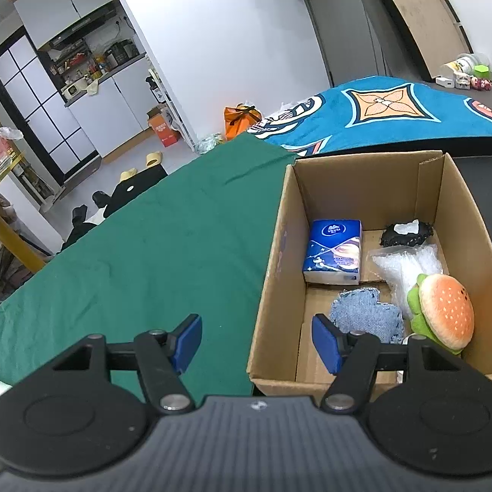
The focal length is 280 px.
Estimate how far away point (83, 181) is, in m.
2.392
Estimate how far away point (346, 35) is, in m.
1.103
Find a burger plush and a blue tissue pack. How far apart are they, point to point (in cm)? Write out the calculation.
Burger plush: pixel (447, 312), depth: about 14.9 cm
Blue tissue pack: pixel (333, 252), depth: about 25.4 cm
Gap across the image: about 6.5 cm
Depth gap = 25.4 - 14.9 = 10.5 cm
Straight-line distance = sqrt(gap across the image^2 + depth gap^2) = sqrt(6.5^2 + 10.5^2) = 12.3 cm
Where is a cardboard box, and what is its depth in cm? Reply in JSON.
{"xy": [280, 242], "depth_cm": 19.9}
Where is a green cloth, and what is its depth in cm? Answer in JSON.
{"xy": [129, 265], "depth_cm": 43.5}
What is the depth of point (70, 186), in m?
2.469
